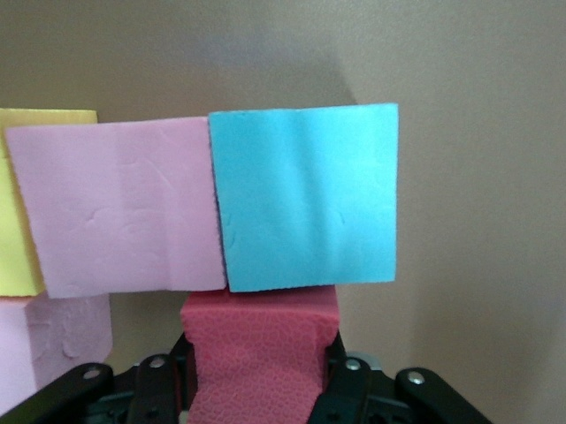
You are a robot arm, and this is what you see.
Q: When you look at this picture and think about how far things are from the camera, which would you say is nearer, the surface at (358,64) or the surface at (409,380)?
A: surface at (409,380)
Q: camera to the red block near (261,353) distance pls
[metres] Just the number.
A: 0.130
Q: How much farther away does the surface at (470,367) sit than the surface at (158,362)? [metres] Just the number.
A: 0.083
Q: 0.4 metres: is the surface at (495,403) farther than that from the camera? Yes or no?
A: No.
